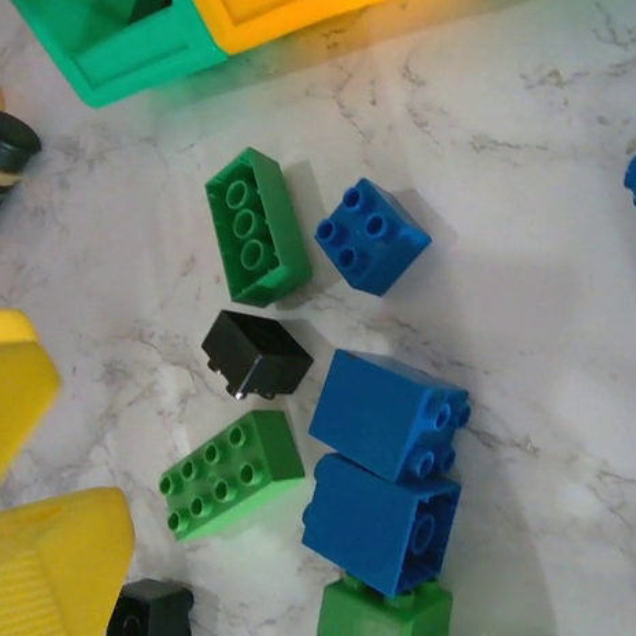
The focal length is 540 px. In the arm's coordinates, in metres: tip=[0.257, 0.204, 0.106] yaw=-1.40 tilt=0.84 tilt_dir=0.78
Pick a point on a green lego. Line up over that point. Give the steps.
Green lego: pixel (248, 463)
Where the gripper would land: (557, 483)
Offset right in the image ≈ -0.112 m
Offset up in the image ≈ 0.003 m
Image right, in the arm's axes = (cos(yaw), sin(yaw)) = (cos(-1.40), sin(-1.40)) = (0.170, -0.985)
Image up, in the arm's axes = (-sin(yaw), cos(yaw)) = (0.985, 0.170)
Move = offset right × image right + offset up × image up = -0.112 × (0.170, -0.985) + 0.003 × (0.985, 0.170) = (-0.016, 0.111) m
Target = tip + move = (0.257, 0.204) + (-0.016, 0.111) = (0.241, 0.315) m
Distance to move = √((-0.016)² + 0.111²) = 0.112 m
Already lined up (within 0.02 m)? 0.112 ≥ 0.02, so no
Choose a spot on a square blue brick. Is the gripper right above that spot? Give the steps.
Square blue brick: pixel (385, 532)
Where the gripper would land: (557, 483)
Offset right in the image ≈ -0.043 m
Offset up in the image ≈ -0.015 m
Image right, in the arm's axes = (cos(yaw), sin(yaw)) = (cos(-1.40), sin(-1.40)) = (0.170, -0.985)
Image up, in the arm's axes = (-sin(yaw), cos(yaw)) = (0.985, 0.170)
Move = offset right × image right + offset up × image up = -0.043 × (0.170, -0.985) + (-0.015) × (0.985, 0.170) = (-0.022, 0.040) m
Target = tip + move = (0.257, 0.204) + (-0.022, 0.040) = (0.235, 0.244) m
Distance to move = √((-0.022)² + 0.040²) = 0.046 m
Lined up (within 0.02 m)? 0.046 ≥ 0.02, so no
